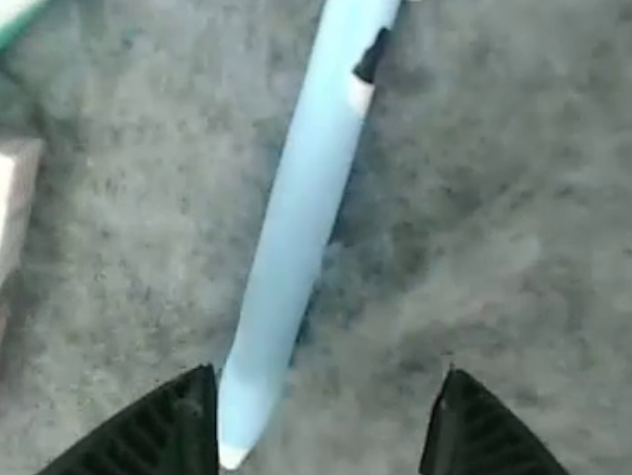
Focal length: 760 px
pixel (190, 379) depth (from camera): 5.0 inches
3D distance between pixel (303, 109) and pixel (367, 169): 0.7 inches
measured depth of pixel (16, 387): 5.6 inches
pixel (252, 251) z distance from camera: 5.3 inches
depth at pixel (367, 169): 5.2 inches
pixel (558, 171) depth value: 5.3 inches
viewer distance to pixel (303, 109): 4.9 inches
